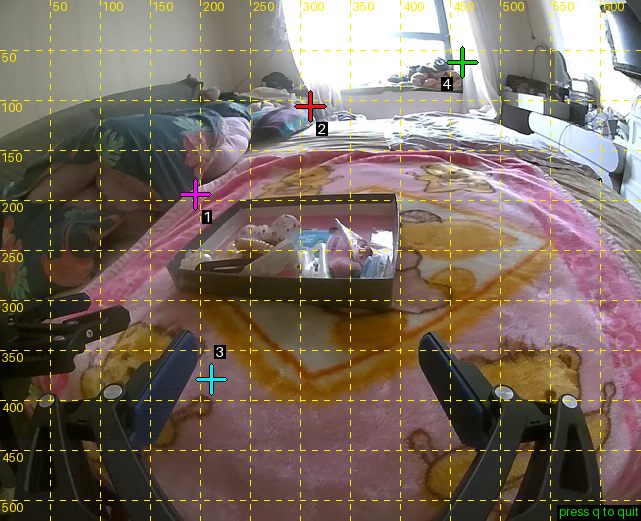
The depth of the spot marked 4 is two hundred four centimetres.
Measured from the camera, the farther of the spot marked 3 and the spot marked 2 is the spot marked 2.
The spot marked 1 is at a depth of sixty-five centimetres.
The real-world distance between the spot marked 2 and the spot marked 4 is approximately one hundred seventy-five centimetres.
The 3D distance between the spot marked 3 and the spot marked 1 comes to fifty-six centimetres.
